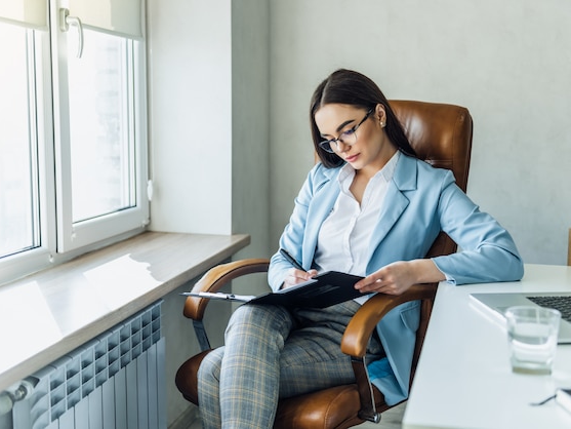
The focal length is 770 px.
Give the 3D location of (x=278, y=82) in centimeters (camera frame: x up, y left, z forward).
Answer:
(56, 3, 326)

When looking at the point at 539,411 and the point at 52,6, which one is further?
the point at 52,6

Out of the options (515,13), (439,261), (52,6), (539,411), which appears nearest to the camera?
(539,411)

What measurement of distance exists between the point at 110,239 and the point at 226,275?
2.07 ft

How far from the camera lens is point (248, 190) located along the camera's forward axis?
3.04 m

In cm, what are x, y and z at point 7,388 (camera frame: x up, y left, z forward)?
(-32, 52, 142)

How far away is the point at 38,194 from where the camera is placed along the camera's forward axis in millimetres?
2193

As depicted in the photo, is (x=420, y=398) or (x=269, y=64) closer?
(x=420, y=398)

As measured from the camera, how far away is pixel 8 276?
205 cm

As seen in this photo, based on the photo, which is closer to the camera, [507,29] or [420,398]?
[420,398]

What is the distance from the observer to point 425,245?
210 centimetres

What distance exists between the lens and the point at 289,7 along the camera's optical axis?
3211 mm

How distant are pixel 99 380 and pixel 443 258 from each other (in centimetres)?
89

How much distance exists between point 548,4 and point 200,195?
5.03 ft

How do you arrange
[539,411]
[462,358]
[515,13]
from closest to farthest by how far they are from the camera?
1. [539,411]
2. [462,358]
3. [515,13]

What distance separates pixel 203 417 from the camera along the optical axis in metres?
1.82

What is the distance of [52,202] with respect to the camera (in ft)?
7.31

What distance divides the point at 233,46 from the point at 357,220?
950mm

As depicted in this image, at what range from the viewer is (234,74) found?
278 cm

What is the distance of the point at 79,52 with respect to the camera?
7.46ft

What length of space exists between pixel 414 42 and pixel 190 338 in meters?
1.48

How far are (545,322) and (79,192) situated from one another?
1651mm

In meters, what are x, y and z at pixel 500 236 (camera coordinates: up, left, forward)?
(-0.05, -0.53, 1.89)
